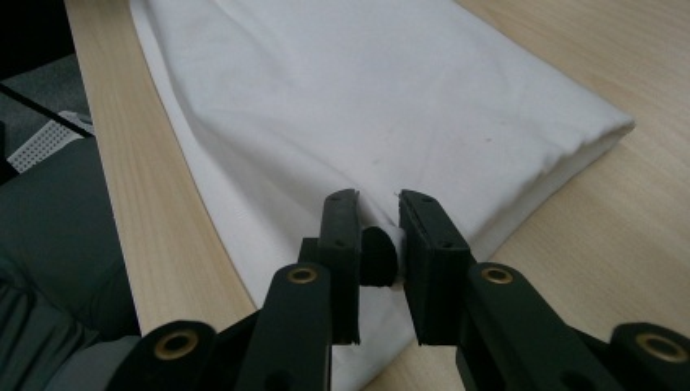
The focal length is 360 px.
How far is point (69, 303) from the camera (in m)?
0.310
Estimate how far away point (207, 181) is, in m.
0.175
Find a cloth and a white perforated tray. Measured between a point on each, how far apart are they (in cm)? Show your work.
Cloth: at (376, 96), depth ≈ 19.6 cm
White perforated tray: at (54, 136), depth ≈ 114.9 cm
Difference across the image ≈ 97.7 cm
Depth difference = 114.9 − 19.6 = 95.3 cm
Straight-line distance = √(difference across the image² + depth difference²) = √(97.7² + 95.3²) = 136.5 cm
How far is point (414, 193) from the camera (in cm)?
10.6
